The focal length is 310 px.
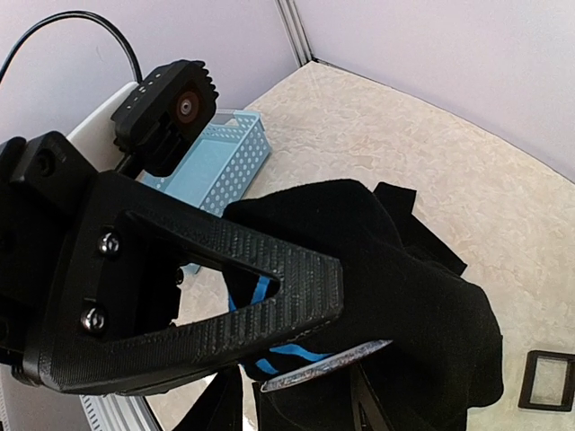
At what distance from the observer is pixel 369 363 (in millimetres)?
85

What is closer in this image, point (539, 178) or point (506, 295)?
point (506, 295)

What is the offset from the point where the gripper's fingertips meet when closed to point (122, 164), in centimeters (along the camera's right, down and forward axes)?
(-6.8, -7.3, 1.5)

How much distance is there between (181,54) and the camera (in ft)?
1.797

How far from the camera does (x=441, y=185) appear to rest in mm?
420

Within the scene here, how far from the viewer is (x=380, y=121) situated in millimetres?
525

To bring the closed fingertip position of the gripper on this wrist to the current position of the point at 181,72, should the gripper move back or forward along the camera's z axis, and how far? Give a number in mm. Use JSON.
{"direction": "forward", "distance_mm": 22}

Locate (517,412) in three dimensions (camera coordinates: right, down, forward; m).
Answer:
(0.261, 0.225, 0.231)

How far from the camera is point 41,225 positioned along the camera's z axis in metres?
0.061

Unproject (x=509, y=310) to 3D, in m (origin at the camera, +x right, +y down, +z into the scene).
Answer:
(0.271, 0.116, 0.298)

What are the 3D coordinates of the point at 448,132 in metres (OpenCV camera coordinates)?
(0.275, -0.145, 0.467)

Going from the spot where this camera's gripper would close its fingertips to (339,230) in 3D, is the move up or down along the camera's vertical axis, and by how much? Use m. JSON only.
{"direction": "up", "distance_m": 0.049}

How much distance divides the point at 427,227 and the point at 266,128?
14.77 inches

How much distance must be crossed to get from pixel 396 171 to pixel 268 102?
13.82 inches

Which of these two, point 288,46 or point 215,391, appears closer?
point 215,391

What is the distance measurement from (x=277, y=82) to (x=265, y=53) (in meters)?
0.090

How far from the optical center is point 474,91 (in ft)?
1.400

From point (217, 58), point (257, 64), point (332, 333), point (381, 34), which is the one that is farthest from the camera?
point (257, 64)

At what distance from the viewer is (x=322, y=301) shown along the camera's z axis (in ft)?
0.212

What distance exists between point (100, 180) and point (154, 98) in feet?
0.174

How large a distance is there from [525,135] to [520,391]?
1.284ft

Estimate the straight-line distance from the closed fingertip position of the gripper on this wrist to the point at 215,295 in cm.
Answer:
36.7

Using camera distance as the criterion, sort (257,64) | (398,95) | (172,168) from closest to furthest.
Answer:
(172,168) < (398,95) < (257,64)

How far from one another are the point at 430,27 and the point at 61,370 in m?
0.569

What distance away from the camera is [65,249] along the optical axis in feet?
0.204

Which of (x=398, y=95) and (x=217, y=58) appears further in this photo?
(x=217, y=58)

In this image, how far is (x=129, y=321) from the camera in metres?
0.068
